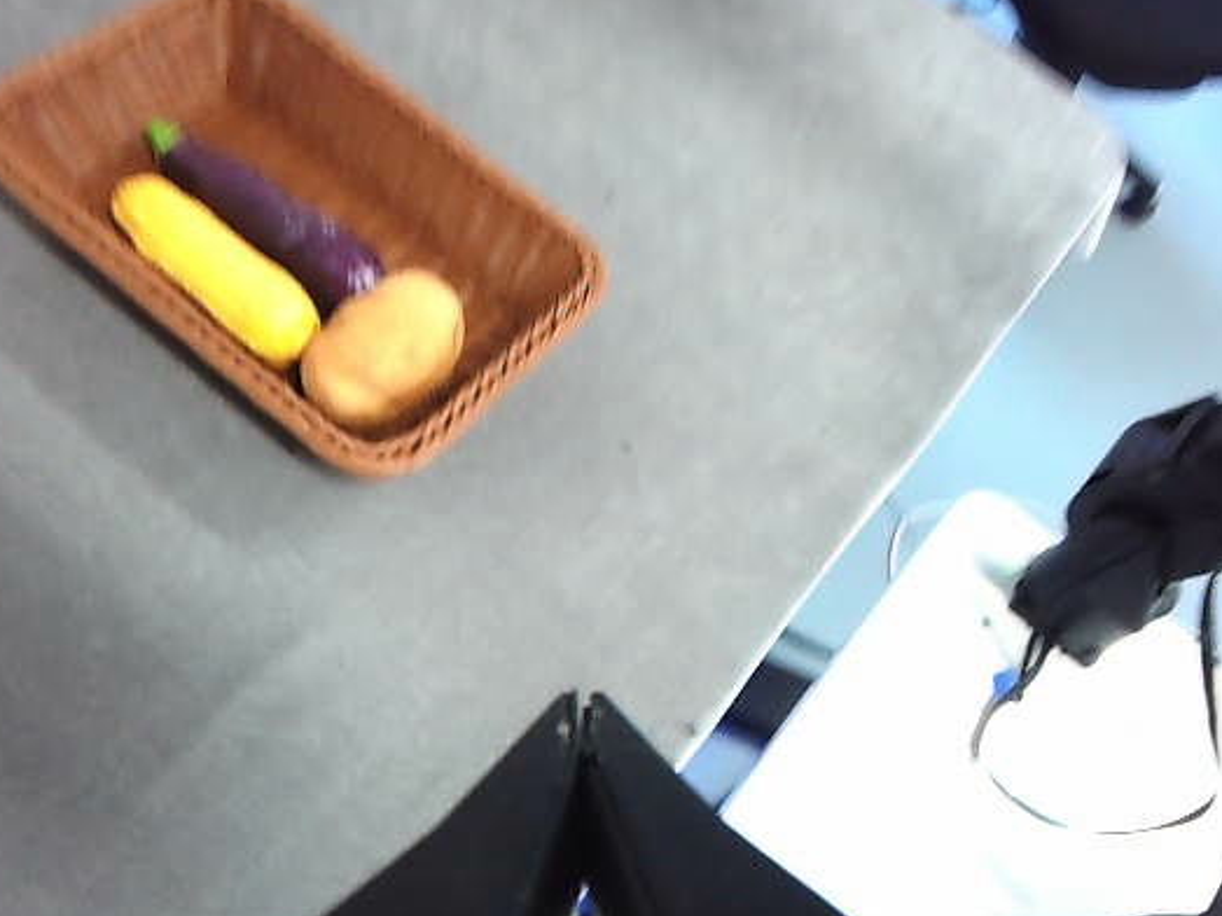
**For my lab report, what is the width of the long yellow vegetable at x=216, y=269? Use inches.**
Around 1.6 in across.

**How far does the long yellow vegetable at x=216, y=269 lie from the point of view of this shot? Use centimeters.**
I'd estimate 52.9 cm.

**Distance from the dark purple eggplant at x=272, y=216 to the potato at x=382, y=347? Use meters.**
Looks like 0.104 m.

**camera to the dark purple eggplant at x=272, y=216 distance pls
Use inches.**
Roughly 21.8 in.

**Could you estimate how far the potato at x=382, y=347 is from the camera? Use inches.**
The depth is 20.4 in.

